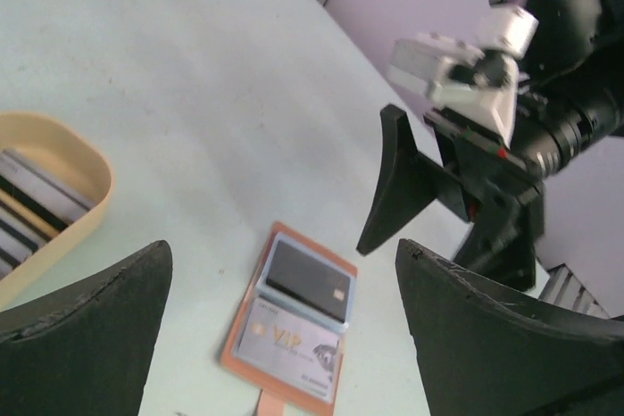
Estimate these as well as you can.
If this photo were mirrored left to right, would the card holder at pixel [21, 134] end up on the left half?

No.

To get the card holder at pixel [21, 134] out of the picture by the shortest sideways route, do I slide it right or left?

Left.

